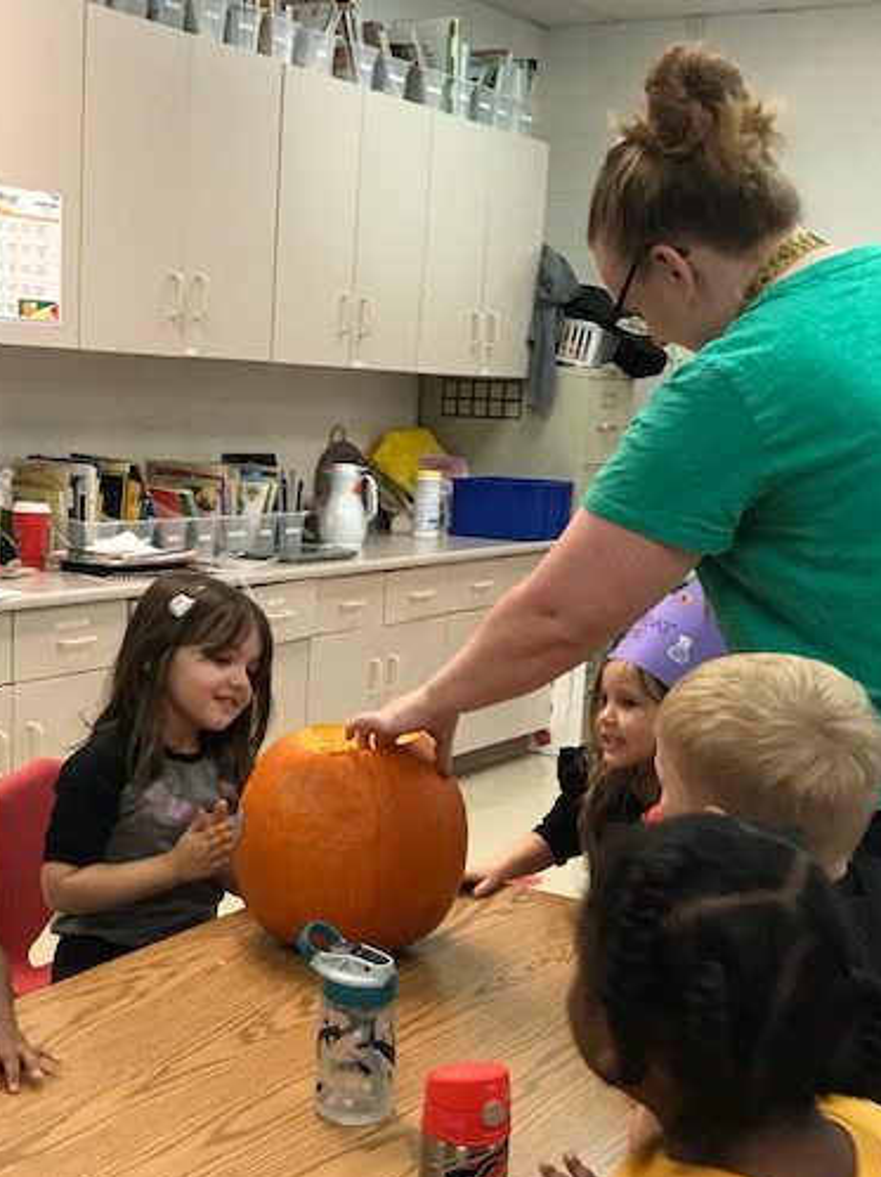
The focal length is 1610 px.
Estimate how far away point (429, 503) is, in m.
6.062
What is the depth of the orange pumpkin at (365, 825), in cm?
195.5
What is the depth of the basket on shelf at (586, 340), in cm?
618.8
